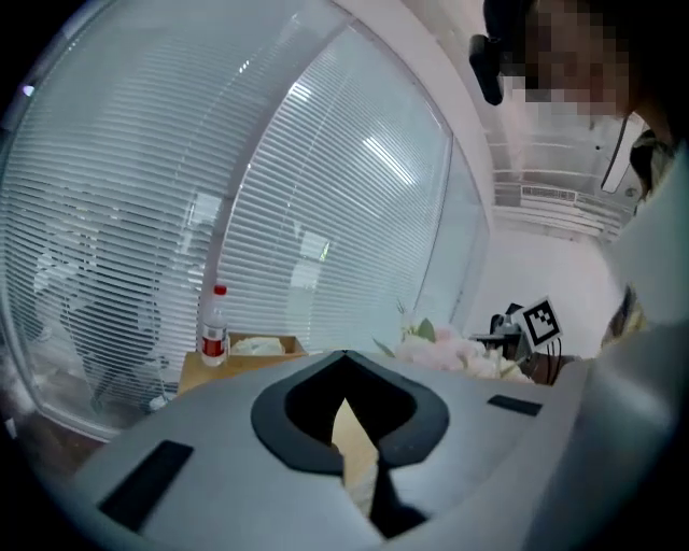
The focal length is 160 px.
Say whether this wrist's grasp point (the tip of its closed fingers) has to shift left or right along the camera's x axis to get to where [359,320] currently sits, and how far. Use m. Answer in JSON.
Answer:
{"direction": "right", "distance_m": 0.062}

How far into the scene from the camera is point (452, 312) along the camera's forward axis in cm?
158.0

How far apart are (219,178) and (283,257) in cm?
29.9

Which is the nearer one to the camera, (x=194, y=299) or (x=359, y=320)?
(x=194, y=299)

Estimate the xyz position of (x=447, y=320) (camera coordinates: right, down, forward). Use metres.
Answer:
(1.099, 0.488, 1.528)

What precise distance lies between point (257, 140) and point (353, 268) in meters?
0.555

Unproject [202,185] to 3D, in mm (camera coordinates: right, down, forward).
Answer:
(-374, -236, 316)

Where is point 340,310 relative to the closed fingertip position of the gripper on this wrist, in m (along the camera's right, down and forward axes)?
(-0.023, 0.099, 0.566)

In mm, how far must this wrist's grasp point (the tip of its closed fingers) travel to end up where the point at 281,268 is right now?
449

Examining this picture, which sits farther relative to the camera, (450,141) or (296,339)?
(450,141)

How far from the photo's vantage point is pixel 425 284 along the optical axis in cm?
103.4

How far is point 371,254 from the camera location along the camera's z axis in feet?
2.316

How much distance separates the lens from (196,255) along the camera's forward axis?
347 millimetres

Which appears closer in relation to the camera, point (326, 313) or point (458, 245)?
point (326, 313)

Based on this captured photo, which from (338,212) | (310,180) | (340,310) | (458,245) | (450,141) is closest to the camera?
(310,180)

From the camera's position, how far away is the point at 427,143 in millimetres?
771

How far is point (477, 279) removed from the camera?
2.050 m

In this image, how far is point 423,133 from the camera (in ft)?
2.411

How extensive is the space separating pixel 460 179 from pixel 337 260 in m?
1.342

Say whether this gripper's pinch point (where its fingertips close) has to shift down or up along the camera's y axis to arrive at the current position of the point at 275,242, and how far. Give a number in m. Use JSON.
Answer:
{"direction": "up", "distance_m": 0.152}

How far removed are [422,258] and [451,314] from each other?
1086 millimetres

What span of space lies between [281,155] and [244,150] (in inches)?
4.49

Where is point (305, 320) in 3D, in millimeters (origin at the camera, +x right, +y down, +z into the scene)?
(-146, 172, 588)

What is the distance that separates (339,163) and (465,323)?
284.3 cm

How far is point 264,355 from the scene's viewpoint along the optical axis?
375 millimetres

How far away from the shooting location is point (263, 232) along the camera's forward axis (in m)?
0.445

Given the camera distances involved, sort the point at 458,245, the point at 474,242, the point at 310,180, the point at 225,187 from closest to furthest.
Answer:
the point at 225,187 < the point at 310,180 < the point at 458,245 < the point at 474,242
